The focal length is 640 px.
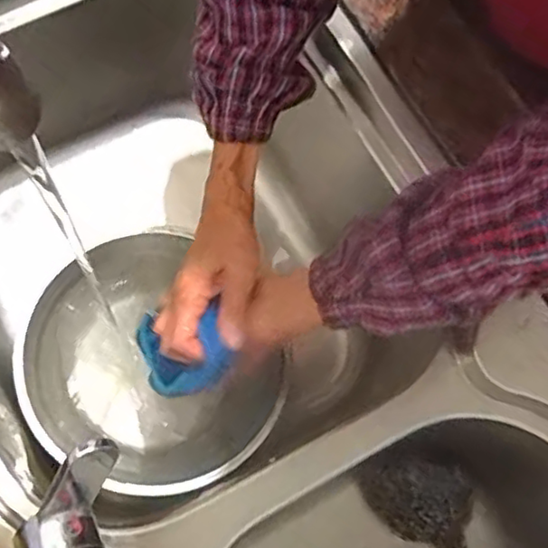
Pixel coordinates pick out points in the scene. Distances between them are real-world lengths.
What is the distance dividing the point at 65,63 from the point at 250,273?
0.287 m

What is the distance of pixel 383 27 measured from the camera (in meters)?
0.531

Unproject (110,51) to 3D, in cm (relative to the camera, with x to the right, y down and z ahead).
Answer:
(-15.5, -20.7, 59.6)

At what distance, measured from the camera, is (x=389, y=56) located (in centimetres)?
52.6

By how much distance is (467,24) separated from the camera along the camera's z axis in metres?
0.552

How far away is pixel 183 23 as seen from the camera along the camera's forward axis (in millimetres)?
599

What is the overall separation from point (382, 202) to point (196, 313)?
18.23 inches

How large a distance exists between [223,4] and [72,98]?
0.831 feet

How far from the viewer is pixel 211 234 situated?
1.527 ft

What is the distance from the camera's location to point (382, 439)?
453 millimetres

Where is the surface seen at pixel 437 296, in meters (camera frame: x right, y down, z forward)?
(0.097, 0.014, 0.402)

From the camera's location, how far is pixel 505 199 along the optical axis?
37.0 centimetres

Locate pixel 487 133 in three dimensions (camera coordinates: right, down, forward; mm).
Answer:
(157, -104, 509)

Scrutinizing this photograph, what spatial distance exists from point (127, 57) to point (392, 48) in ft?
0.812

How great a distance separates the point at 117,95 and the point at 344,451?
0.413 m

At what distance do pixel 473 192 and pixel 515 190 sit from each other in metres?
0.024

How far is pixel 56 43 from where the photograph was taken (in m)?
0.565

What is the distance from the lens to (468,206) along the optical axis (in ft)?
1.251
